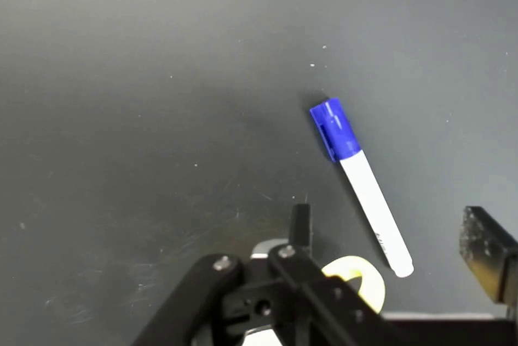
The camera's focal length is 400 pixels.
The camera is twenty-six centimetres above the table.
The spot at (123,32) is zero centimetres above the table.
